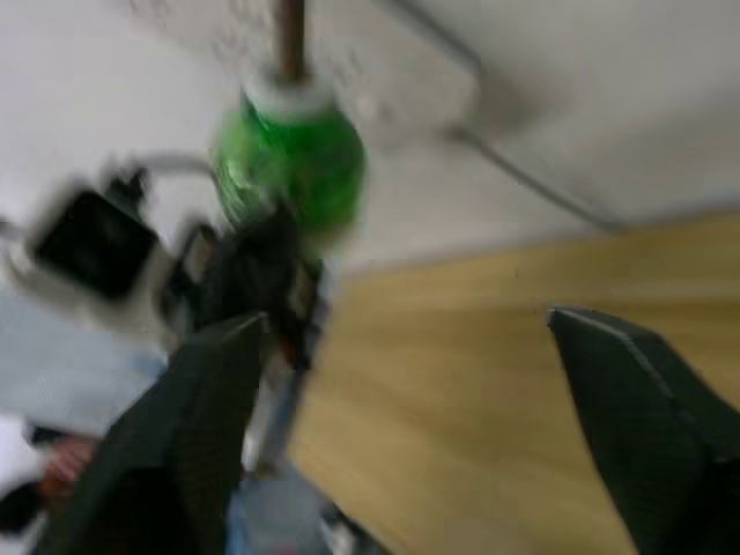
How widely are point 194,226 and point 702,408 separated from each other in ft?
0.583

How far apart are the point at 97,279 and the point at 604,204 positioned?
0.325m

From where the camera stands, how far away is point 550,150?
29.0 centimetres

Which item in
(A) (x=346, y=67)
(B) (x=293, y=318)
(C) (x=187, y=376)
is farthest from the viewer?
(A) (x=346, y=67)

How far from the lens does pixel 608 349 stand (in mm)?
80

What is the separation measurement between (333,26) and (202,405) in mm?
202

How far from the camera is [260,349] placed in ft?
0.341

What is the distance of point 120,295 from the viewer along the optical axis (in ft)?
0.580

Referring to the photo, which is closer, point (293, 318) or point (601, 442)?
point (601, 442)

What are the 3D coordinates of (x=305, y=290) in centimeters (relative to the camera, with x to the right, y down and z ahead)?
(-2.7, 0.5, 18.5)

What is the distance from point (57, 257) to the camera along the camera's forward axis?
6.57 inches

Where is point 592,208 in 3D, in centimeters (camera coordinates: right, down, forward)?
(16.9, -5.3, 34.1)

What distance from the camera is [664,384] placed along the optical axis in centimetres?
6.6

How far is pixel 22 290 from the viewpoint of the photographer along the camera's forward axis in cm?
16.9

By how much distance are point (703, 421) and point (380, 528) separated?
15.92 inches

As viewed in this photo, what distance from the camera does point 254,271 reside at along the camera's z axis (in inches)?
6.12

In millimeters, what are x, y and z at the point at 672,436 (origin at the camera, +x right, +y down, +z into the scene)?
(43, 23, 63)

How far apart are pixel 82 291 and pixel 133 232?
3.2 centimetres

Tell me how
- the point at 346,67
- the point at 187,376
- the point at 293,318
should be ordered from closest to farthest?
the point at 187,376 → the point at 293,318 → the point at 346,67

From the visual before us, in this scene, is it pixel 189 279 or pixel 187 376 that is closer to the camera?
pixel 187 376

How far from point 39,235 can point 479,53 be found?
0.692ft

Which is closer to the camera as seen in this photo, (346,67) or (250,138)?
(250,138)

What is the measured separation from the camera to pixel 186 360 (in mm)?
75
